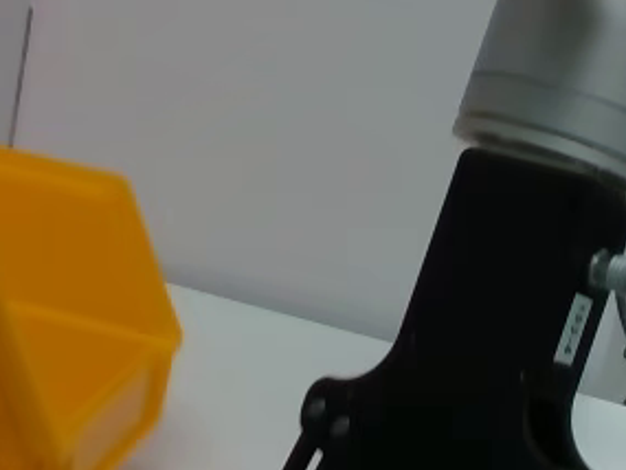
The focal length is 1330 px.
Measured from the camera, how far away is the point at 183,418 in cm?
63.4

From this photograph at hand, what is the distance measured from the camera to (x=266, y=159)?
33.06 inches

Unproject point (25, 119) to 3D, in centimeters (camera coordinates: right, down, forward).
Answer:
(-18.1, -7.3, 86.6)

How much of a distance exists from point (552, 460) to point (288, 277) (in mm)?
508

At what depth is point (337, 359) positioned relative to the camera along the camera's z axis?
76.8 centimetres

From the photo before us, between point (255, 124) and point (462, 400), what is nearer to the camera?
point (462, 400)

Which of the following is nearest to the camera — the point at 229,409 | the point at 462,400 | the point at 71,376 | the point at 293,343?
the point at 462,400

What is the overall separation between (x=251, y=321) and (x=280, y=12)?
18.9 centimetres

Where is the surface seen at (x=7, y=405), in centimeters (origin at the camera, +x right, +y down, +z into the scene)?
(-9.1, 5.1, 40.9)

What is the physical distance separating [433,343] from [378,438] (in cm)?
3.1

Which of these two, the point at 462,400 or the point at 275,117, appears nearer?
the point at 462,400

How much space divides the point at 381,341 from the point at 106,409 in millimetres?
371

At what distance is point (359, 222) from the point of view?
836mm

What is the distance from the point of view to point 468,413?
35.5 centimetres

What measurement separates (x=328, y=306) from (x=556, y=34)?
1.686 ft

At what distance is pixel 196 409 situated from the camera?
0.647 metres

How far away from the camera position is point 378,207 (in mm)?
831

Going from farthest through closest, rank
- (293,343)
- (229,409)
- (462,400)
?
(293,343) → (229,409) → (462,400)

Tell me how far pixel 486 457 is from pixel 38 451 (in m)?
0.146

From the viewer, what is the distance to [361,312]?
84.7cm

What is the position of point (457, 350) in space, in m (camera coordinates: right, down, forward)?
(0.039, 0.031, 0.359)

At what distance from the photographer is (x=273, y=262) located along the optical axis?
853mm
